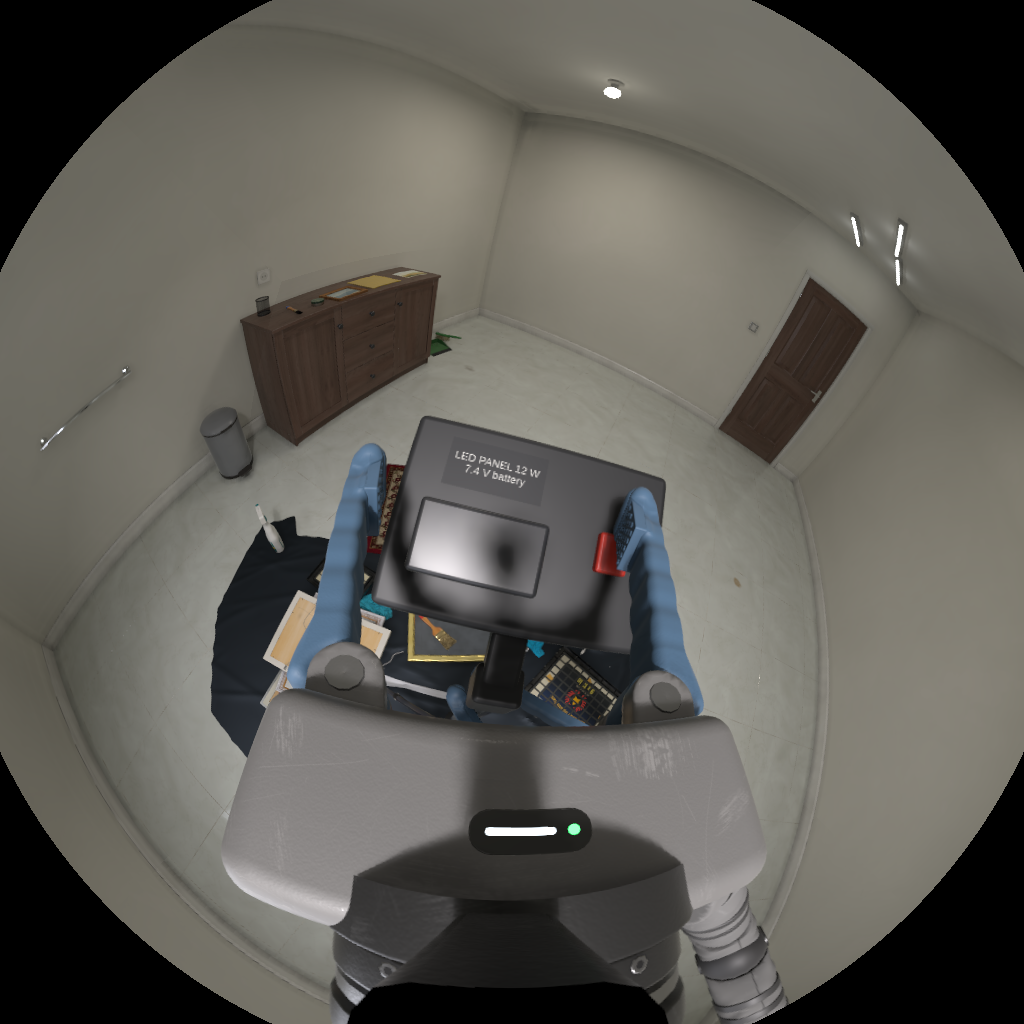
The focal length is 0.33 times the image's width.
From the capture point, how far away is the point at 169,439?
119.0 cm

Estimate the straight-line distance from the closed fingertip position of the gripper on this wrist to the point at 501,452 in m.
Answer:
0.036

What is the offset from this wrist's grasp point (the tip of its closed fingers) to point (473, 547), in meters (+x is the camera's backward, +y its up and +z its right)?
(0.005, -0.029, -0.017)

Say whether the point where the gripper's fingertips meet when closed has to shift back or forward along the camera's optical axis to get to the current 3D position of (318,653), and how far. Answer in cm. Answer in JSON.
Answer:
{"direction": "back", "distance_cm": 11.2}

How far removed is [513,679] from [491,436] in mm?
146

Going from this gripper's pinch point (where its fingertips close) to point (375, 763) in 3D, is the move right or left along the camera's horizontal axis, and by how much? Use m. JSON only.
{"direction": "left", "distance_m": 0.019}

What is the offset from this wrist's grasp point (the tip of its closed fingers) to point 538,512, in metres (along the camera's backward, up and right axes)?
(-0.023, -0.012, 0.019)

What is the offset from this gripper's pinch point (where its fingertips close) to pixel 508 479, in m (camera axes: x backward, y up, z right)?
(-0.024, 0.008, 0.001)

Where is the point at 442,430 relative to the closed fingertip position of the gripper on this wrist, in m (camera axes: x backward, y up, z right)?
(-0.025, 0.038, -0.040)

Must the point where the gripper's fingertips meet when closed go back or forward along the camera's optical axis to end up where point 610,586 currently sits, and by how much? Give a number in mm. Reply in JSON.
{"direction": "forward", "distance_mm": 21}

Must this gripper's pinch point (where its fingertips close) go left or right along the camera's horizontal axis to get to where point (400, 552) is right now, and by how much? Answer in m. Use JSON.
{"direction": "left", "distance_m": 0.060}

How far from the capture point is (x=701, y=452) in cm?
278.5

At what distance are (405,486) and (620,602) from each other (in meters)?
0.146

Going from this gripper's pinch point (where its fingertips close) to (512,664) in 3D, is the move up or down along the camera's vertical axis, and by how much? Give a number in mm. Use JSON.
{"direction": "down", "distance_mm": 100}

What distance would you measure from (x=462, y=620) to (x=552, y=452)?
114mm

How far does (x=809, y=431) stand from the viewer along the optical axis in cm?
260.3

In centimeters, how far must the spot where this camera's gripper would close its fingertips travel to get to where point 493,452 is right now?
3.7

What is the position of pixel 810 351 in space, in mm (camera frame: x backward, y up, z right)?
(-2132, 1553, 2889)

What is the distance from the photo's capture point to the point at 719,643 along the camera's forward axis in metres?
1.598

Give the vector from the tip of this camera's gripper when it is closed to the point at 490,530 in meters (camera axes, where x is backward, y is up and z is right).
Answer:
(0.002, -0.021, -0.008)
